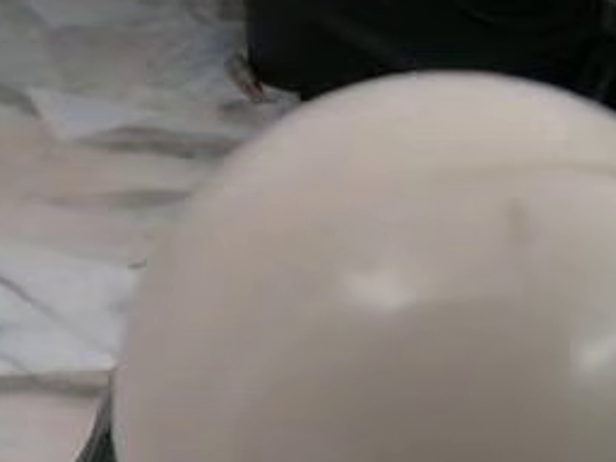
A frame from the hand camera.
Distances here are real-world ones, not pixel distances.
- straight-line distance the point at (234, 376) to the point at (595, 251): 24 millimeters.
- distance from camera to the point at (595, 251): 61 millimeters.
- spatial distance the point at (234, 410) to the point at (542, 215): 23 millimeters.
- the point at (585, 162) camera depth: 65 millimeters.
